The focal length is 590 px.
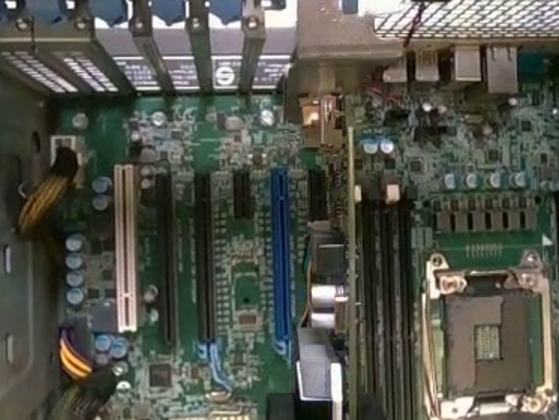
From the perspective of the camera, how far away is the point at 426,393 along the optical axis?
0.33 m

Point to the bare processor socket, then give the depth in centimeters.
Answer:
(490, 336), 33.6 centimeters

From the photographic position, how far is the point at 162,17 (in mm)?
200

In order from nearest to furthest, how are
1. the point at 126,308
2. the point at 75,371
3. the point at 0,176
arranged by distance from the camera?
the point at 0,176 → the point at 75,371 → the point at 126,308

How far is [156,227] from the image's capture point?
0.32 metres

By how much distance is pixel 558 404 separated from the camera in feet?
1.12

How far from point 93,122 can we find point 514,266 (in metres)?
0.25

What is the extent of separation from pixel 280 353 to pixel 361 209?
0.292ft

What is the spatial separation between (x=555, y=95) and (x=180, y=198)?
0.22 meters

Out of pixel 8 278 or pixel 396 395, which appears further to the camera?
pixel 396 395

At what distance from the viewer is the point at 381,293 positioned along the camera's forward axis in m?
0.33

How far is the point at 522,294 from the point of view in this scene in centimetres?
33.5

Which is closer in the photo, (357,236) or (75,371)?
(75,371)

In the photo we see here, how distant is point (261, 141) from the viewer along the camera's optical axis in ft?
1.06

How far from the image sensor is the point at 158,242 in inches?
12.42

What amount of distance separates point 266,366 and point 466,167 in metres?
0.16

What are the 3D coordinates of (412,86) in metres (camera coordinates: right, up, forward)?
(0.074, 0.069, 0.327)

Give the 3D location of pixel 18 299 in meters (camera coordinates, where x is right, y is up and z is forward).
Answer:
(-0.119, -0.041, 0.269)
